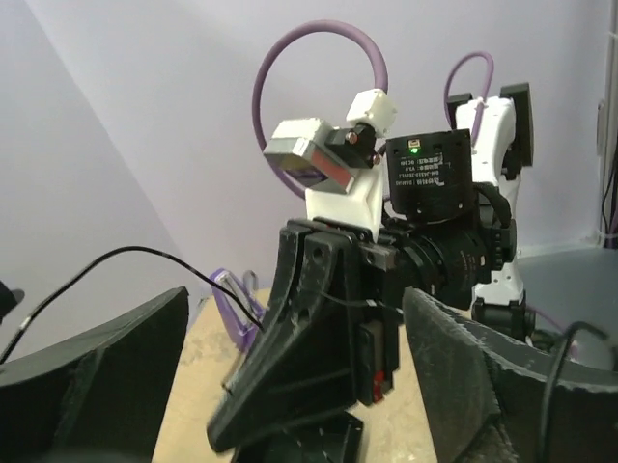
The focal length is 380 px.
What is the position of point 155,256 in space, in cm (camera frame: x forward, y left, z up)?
(98.8, 42.0, -5.7)

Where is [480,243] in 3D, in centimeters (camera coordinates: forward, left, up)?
(26.4, -11.6, -0.6)

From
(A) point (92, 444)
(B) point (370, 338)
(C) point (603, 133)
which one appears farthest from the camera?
(C) point (603, 133)

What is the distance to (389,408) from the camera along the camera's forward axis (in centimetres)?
64.2

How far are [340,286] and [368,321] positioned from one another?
0.093ft

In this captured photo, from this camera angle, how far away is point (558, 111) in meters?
0.691

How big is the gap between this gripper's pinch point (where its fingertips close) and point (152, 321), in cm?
5.4

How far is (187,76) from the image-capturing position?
0.795 metres

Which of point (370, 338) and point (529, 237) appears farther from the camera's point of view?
point (529, 237)

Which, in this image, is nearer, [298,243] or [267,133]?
[298,243]

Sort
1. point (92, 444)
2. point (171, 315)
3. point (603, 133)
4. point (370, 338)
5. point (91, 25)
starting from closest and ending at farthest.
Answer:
1. point (92, 444)
2. point (171, 315)
3. point (370, 338)
4. point (603, 133)
5. point (91, 25)

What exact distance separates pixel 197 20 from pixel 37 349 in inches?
27.07

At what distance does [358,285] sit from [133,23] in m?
0.823

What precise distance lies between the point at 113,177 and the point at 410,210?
0.864 meters

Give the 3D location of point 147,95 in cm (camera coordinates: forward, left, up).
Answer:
(83.7, 37.7, 31.3)

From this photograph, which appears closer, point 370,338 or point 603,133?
point 370,338

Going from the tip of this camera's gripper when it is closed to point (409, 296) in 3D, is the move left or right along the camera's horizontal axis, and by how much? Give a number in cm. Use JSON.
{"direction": "right", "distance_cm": 4.3}

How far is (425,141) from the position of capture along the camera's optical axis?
23.4 cm

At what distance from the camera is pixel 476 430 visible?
84 millimetres

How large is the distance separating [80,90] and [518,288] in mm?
985

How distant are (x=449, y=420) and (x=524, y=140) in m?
0.462

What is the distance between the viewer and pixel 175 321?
0.433 feet

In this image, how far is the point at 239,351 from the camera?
874 millimetres

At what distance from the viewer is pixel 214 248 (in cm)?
105.1

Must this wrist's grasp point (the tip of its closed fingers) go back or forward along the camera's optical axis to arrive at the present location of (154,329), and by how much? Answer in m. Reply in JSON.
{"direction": "back", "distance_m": 0.033}

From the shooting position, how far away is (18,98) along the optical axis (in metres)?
0.725

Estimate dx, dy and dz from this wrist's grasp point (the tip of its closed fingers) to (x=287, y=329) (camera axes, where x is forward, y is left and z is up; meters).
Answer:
(0.047, 0.006, -0.025)
